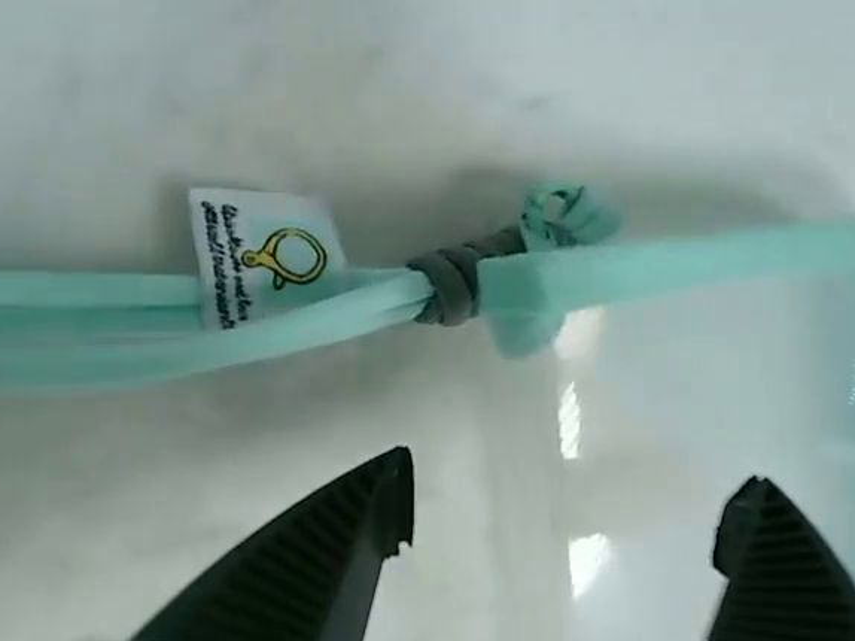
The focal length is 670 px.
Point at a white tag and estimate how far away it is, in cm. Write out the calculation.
Pixel: (271, 257)
Opposite edges: (199, 260), (338, 243)
Size in the image = sqrt((338 - 199)^2 + (260 - 243)^2) = 140 px
True size ≈ 3.1 cm
Distance from the camera = focal length * true size / size in the image = 670 * 3.1 / 140 = 14.8 cm
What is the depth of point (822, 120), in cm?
21.1
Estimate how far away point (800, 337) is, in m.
0.21
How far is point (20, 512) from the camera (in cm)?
14.1
